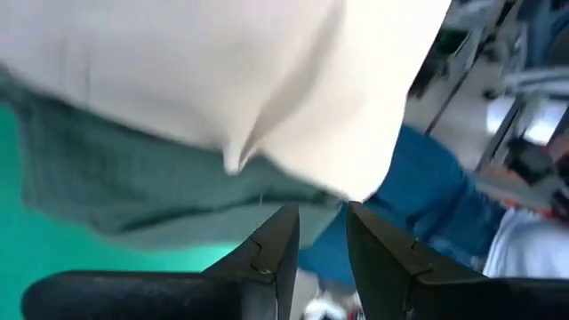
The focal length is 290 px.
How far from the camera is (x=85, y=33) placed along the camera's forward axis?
0.117 metres

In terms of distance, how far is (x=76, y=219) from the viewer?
0.151 metres

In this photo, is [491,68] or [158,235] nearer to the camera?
[158,235]

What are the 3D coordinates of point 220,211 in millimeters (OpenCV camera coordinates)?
(-41, 30, 176)

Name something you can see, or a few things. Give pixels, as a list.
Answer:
- trousers (222, 72)

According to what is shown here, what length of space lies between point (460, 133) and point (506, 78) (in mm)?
858

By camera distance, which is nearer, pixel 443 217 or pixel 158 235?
pixel 158 235

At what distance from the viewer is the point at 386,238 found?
0.073 m

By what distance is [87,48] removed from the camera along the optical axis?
119 mm

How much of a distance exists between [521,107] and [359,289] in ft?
8.726

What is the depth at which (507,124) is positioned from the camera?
82.50 inches

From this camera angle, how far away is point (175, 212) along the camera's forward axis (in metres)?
0.166

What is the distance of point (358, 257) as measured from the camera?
0.086 metres

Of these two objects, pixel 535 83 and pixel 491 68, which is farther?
pixel 491 68

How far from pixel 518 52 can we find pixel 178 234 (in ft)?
6.503

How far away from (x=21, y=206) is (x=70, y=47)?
0.085 m

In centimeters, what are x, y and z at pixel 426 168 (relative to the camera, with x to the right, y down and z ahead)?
(29.4, 1.2, 60.6)

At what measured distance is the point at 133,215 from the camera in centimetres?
16.0
